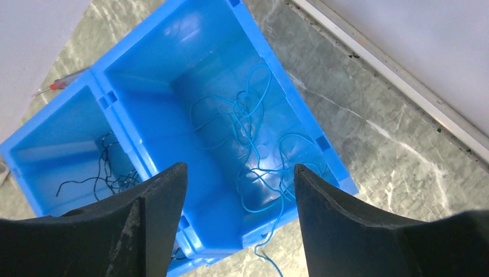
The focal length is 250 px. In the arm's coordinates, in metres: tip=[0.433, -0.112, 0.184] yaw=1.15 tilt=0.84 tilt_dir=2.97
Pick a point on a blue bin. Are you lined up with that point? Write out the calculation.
Blue bin: pixel (192, 64)
Going straight down, the gripper lands at: (280, 143)
Error right in the image ≈ -0.114 m
Error up in the image ≈ 0.100 m
Image right, in the arm's axes = (cos(yaw), sin(yaw)) = (cos(1.15), sin(1.15)) = (0.408, 0.913)
Image up, in the arm's axes = (-sin(yaw), cos(yaw)) = (-0.913, 0.408)
Move = error right × image right + error up × image up = -0.114 × (0.408, 0.913) + 0.100 × (-0.913, 0.408) = (-0.138, -0.063) m
Target = tip + move = (0.433, -0.112) + (-0.138, -0.063) = (0.295, -0.175) m
Length of the move = √((-0.138)² + (-0.063)²) = 0.152 m
Lined up (within 0.02 m)? 0.152 ≥ 0.02, so no
